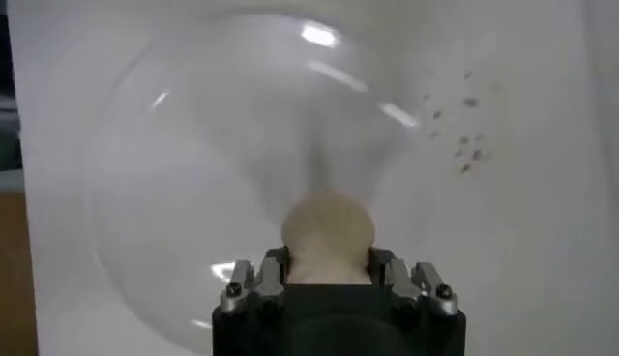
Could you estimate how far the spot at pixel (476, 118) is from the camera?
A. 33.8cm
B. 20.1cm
A. 33.8cm
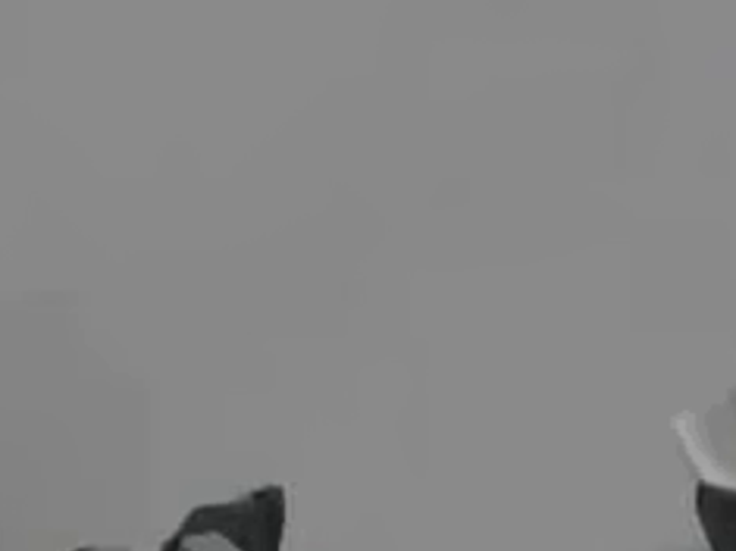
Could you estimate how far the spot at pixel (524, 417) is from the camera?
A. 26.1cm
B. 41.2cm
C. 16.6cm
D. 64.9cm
D. 64.9cm
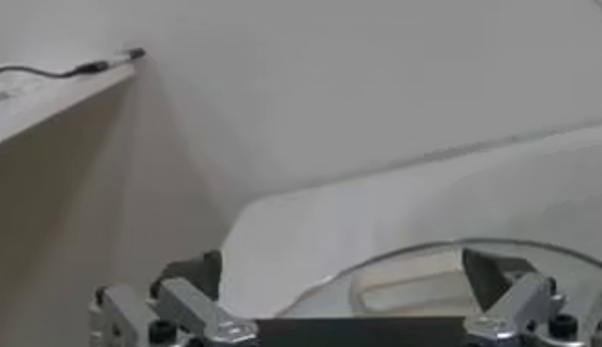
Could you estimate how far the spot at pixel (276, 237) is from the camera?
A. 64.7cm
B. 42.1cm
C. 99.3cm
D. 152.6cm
A. 64.7cm
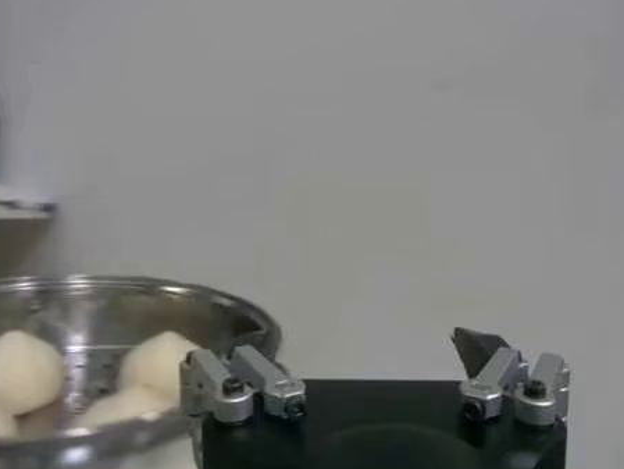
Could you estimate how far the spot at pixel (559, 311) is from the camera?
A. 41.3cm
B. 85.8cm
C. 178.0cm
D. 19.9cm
A. 41.3cm
